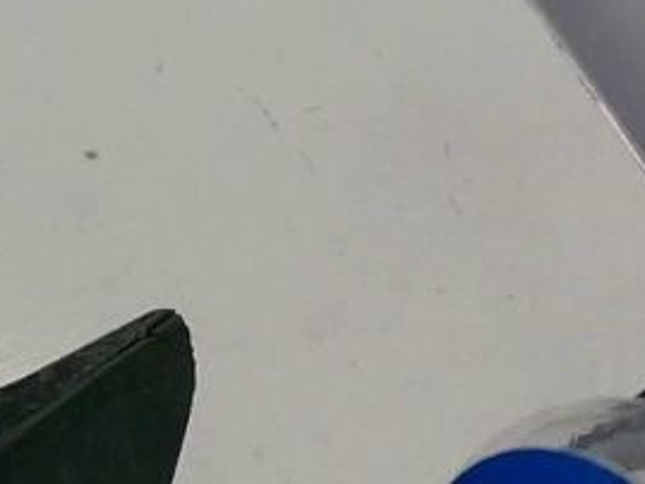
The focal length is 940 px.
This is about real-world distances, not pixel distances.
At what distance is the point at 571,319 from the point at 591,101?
198 mm

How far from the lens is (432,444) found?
21.01 inches

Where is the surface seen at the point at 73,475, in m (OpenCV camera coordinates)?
(-0.028, 0.027, 0.113)

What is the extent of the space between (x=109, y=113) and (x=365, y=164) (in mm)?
157

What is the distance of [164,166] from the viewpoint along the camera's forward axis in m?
0.54

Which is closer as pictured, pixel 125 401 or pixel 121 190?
pixel 125 401

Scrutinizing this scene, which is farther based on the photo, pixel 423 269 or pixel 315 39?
pixel 315 39

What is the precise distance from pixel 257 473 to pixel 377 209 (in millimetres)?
182

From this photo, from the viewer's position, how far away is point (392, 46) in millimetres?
650

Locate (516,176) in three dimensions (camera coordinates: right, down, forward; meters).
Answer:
(0.136, -0.046, 0.649)

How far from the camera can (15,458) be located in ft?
0.32

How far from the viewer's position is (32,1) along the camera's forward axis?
54.4cm

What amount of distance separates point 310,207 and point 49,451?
18.23 inches

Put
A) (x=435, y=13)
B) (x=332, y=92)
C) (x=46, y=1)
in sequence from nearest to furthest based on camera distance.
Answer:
(x=46, y=1), (x=332, y=92), (x=435, y=13)

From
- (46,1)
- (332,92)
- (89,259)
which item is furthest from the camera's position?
(332,92)

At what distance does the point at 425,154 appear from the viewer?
2.040 ft

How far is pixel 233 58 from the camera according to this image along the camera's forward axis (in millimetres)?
587

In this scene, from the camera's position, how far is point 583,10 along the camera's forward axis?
0.78 meters

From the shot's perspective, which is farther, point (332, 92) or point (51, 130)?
point (332, 92)

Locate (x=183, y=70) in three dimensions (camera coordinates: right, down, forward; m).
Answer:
(-0.080, -0.101, 0.568)

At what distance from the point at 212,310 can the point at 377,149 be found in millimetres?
163

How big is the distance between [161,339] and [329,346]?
1.291ft

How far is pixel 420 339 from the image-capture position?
22.01 inches
